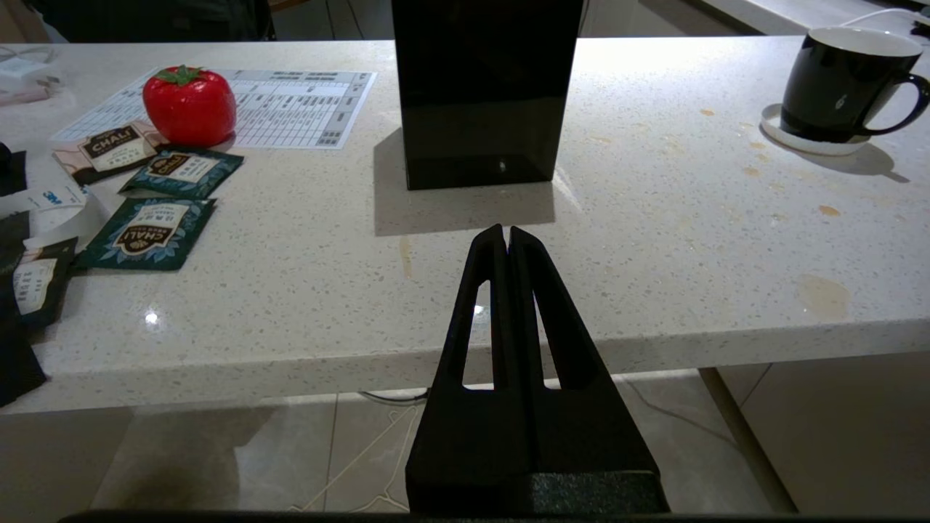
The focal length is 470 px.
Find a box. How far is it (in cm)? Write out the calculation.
Pixel: (486, 88)
Edge pixels: (399, 95), (567, 95)
Size in pixels = 567 - 399 = 168 px
Physical size ≈ 13.6 cm
Depth = focal length * physical size / size in pixels = 470 * 13.6 / 168 = 38.0 cm
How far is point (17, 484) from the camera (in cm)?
94.1
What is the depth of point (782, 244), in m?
0.378
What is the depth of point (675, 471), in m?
1.112
